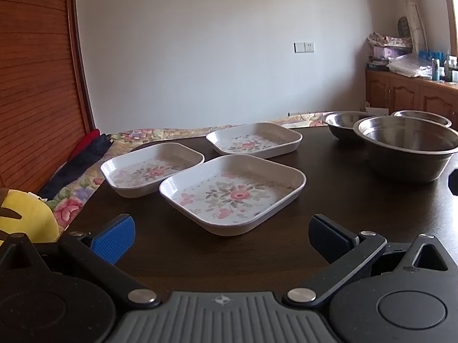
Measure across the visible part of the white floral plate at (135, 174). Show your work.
True size ≈ 15.1 cm
Edges: (109, 183), (199, 152)
Size in the image = √((199 - 109)² + (183 - 152)²) = 95 px
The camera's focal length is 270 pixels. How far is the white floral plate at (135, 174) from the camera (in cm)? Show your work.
Distance = focal length · true size / size in the image = 270 · 15.1 / 95 = 42.9 cm
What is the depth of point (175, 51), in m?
2.058
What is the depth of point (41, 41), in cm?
85.6
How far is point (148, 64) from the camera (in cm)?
209.0
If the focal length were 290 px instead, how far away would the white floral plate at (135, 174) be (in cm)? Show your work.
Distance = focal length · true size / size in the image = 290 · 15.1 / 95 = 46.1 cm
